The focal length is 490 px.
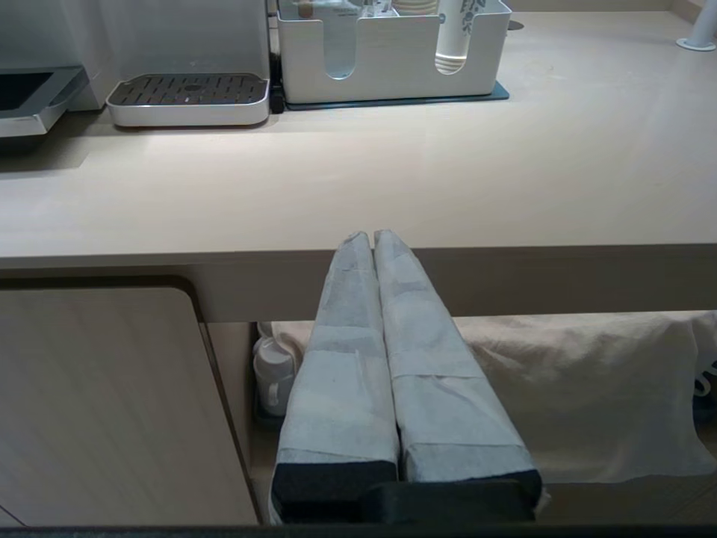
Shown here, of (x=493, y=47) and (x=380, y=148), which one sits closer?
(x=380, y=148)

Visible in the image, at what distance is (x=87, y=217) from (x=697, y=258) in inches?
22.42

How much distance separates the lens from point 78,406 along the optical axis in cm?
56.2

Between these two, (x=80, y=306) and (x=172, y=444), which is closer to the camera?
(x=80, y=306)

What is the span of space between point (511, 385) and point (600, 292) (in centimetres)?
32.9

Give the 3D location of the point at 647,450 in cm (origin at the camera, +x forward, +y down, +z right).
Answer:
(81.5, 29.7, 46.9)

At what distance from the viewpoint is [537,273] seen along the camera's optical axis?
464 mm

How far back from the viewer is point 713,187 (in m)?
0.524

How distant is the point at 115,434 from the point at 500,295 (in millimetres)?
508

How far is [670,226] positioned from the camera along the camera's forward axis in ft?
1.540

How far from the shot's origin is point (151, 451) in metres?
0.650

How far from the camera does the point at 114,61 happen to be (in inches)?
23.20

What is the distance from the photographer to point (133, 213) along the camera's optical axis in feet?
1.485

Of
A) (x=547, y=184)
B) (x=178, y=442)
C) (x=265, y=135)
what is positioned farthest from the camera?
(x=178, y=442)

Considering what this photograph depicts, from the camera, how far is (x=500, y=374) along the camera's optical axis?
0.771 metres

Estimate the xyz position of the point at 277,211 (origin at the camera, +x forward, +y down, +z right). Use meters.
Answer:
(0.463, -0.055, -0.079)

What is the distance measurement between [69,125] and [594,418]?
34.46 inches

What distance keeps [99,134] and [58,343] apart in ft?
0.821

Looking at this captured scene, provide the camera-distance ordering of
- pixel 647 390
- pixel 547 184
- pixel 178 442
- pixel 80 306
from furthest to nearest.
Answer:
pixel 647 390 > pixel 178 442 > pixel 547 184 > pixel 80 306

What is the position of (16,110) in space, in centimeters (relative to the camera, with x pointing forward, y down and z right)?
(47.2, -16.0, -34.6)

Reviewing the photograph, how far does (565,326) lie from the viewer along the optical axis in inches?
30.82

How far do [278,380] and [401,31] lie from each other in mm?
505

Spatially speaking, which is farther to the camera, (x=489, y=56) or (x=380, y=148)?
(x=489, y=56)
